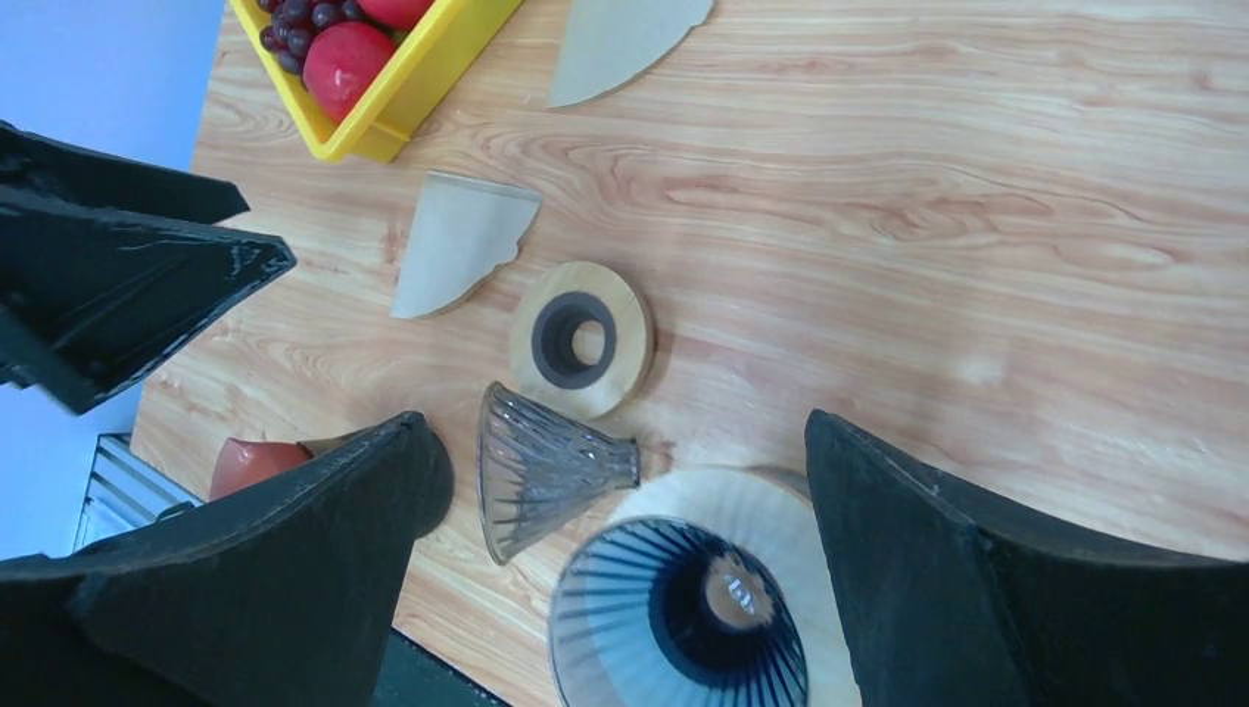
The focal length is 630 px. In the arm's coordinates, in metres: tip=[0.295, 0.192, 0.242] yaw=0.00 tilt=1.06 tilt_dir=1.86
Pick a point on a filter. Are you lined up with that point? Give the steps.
Filter: pixel (553, 464)
Going straight down, the gripper lands at: (797, 424)
Gap right in the picture ~ -0.124 m
Gap up in the picture ~ -0.022 m
Picture right, in the arm's axes = (cos(yaw), sin(yaw)) = (cos(0.00), sin(0.00)) = (1.000, 0.000)
Picture up, in the arm's axes = (-sin(yaw), cos(yaw)) = (0.000, 1.000)
Move = gap right * picture right + gap up * picture up = -0.124 * (1.000, 0.000) + (-0.022) * (0.000, 1.000) = (-0.124, -0.022) m
Goal = tip + move = (0.295, 0.192) + (-0.124, -0.022) = (0.171, 0.170) m
Length of the move = sqrt((-0.124)**2 + (-0.022)**2) = 0.126 m
Lined up (within 0.02 m)? 0.126 >= 0.02, so no
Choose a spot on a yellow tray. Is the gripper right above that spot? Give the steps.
Yellow tray: pixel (448, 43)
Going straight down, the gripper lands at: (797, 424)
Gap right in the picture ~ -0.226 m
Gap up in the picture ~ 0.271 m
Picture right, in the arm's axes = (cos(yaw), sin(yaw)) = (cos(0.00), sin(0.00)) = (1.000, 0.000)
Picture up, in the arm's axes = (-sin(yaw), cos(yaw)) = (0.000, 1.000)
Move = gap right * picture right + gap up * picture up = -0.226 * (1.000, 0.000) + 0.271 * (0.000, 1.000) = (-0.226, 0.271) m
Goal = tip + move = (0.295, 0.192) + (-0.226, 0.271) = (0.069, 0.463) m
Length of the move = sqrt((-0.226)**2 + 0.271**2) = 0.353 m
Lined up (within 0.02 m)? 0.353 >= 0.02, so no
